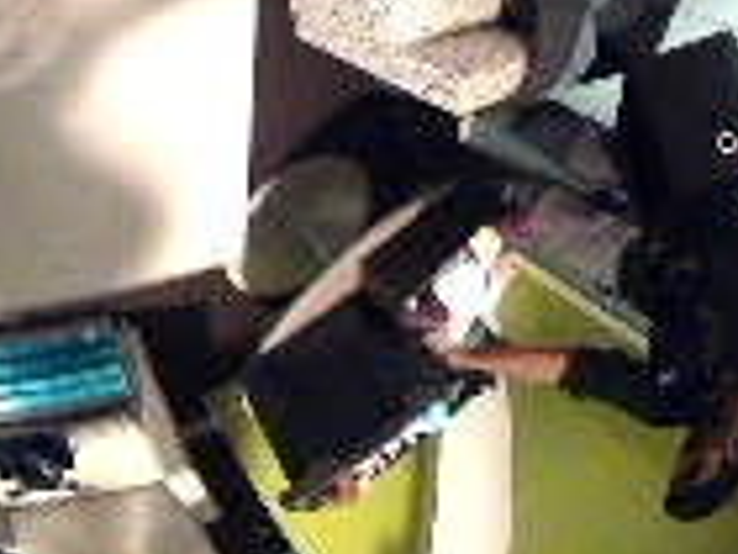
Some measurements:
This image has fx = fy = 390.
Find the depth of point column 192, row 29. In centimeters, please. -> about 12.1 cm
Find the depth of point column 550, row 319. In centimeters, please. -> about 182.8 cm
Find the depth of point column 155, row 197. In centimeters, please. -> about 16.8 cm
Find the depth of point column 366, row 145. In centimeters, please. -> about 145.4 cm
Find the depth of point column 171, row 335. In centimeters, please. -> about 145.7 cm
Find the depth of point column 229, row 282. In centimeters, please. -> about 144.4 cm
